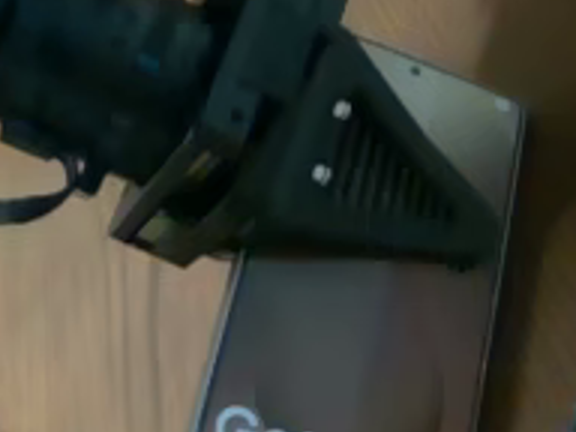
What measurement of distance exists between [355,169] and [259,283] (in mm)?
42

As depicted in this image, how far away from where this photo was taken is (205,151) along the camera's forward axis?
250 millimetres

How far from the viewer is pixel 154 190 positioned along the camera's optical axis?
0.860ft

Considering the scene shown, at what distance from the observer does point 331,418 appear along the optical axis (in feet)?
0.914

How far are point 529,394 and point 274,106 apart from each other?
0.102m

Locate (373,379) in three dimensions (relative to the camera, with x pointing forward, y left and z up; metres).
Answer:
(0.284, -0.021, -0.044)

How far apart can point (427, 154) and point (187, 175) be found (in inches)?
2.70

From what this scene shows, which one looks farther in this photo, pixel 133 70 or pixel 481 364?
pixel 481 364

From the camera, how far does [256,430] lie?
273mm

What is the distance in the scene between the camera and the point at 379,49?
30.6 centimetres

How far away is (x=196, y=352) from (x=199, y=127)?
0.175m

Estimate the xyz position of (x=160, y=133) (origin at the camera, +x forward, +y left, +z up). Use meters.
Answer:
(0.258, 0.034, 0.022)

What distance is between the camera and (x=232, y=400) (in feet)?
0.899

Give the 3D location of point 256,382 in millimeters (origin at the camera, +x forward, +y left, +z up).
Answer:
(277, 10, -45)

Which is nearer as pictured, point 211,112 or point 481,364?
point 211,112

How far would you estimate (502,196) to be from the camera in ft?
1.009

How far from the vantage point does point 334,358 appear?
11.14 inches

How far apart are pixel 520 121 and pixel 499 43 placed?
4.2 cm

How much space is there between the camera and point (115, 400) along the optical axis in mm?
433

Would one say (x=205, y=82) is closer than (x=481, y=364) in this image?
Yes

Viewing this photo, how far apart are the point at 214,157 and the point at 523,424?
0.108 m
